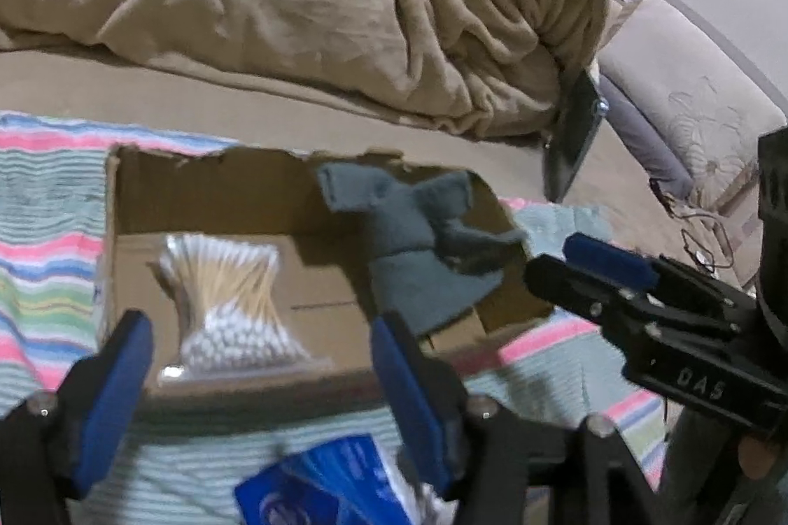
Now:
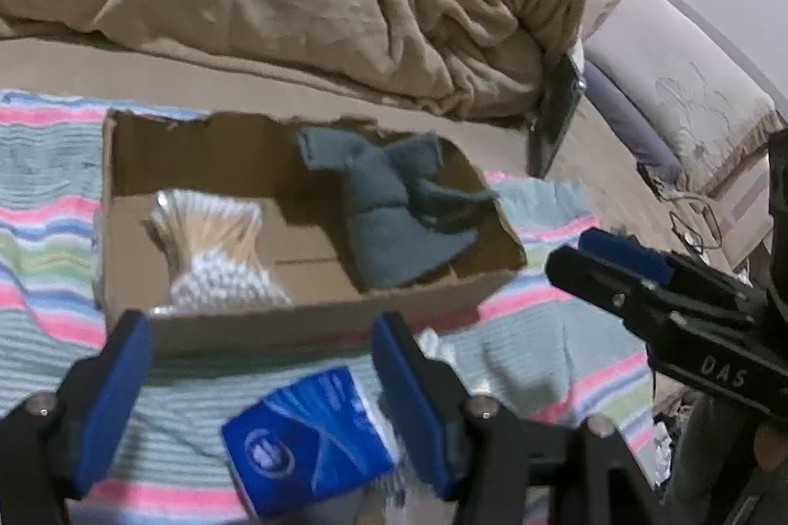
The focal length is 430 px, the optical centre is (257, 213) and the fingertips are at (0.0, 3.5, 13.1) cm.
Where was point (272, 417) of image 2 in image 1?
[289, 482]
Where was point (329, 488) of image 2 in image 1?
out of view
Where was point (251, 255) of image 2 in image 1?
[268, 306]
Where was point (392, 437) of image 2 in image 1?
[413, 501]
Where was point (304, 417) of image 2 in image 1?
[322, 484]
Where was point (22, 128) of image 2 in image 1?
[20, 155]
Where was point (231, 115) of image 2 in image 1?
[247, 151]
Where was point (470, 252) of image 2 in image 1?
[495, 294]
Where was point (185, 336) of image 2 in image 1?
[196, 395]
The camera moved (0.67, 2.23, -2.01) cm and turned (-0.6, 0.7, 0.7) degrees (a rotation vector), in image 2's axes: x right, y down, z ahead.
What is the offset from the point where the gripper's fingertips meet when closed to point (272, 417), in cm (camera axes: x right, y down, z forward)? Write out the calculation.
In image 1: (289, 482)
Lens distortion: too large to triangulate
Depth by eye ≈ 18.6 cm
Right of the camera ≈ 0.7 cm
Down from the camera ≈ 9.6 cm
From the fingertips = (right, down, depth) - fingertips = (0.7, 9.6, 18.6) - (0.0, 3.5, 13.1) = (0.7, 6.1, 5.5) cm
Between the fingers? no
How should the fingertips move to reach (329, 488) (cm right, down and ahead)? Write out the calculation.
In image 1: out of view, so can't triangulate
Depth by eye ≈ 16.0 cm
Right of the camera ≈ 3.2 cm
Down from the camera ≈ 12.2 cm
From the fingertips = (right, down, depth) - fingertips = (3.2, 12.2, 16.0) - (0.0, 3.5, 13.1) = (3.2, 8.7, 2.9) cm
Between the fingers? no
